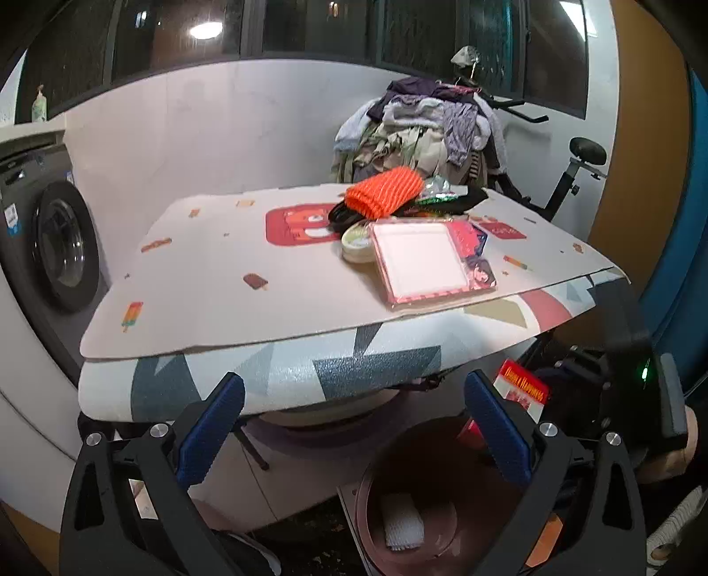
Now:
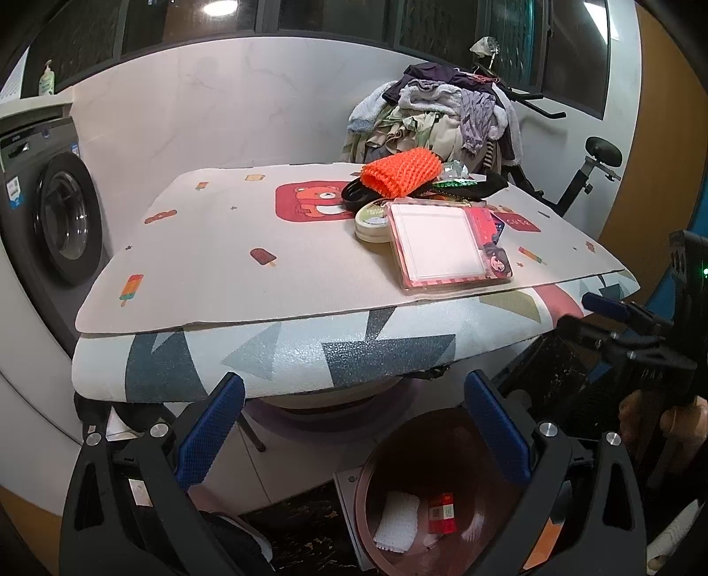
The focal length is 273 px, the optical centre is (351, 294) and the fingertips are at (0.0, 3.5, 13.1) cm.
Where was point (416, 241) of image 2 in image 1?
[400, 259]
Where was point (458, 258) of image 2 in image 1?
[441, 272]
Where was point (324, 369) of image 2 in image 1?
[315, 384]
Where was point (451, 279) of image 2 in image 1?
[435, 293]
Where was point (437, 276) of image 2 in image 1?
[421, 291]
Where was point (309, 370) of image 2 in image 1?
[302, 386]
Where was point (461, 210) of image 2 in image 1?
[443, 226]
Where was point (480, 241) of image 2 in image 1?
[462, 254]
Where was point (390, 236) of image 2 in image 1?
[374, 256]
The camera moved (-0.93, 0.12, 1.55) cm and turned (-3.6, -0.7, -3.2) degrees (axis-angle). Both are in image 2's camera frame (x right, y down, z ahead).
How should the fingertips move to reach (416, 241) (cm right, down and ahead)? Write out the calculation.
Match in image 1: (400, 259)
Lens distortion: too large to triangulate
Depth ≈ 27.5 cm
Right of the camera ≈ 6.8 cm
Down from the camera ≈ -5.5 cm
From the fingertips = (right, down, depth) − fingertips = (6.8, -5.5, 27.5) − (0.0, 3.5, 13.1) = (6.8, -9.0, 14.4) cm
Would the fingertips close on that exact spot? no
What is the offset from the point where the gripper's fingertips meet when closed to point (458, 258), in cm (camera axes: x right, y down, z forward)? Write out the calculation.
Match in image 1: (441, 272)
Lens distortion: too large to triangulate
Depth ≈ 28.1 cm
Right of the camera ≈ 11.6 cm
Down from the camera ≈ -3.9 cm
From the fingertips = (right, down, depth) − fingertips = (11.6, -3.9, 28.1) − (0.0, 3.5, 13.1) = (11.6, -7.4, 15.0) cm
Would the fingertips close on that exact spot? no
